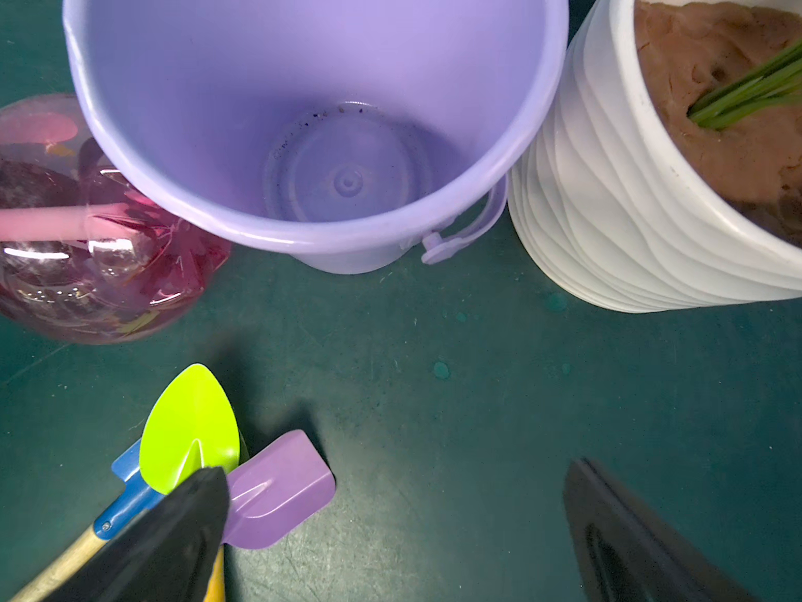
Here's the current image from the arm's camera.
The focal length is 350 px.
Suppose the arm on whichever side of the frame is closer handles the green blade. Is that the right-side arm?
no
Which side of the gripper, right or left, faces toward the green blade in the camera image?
left
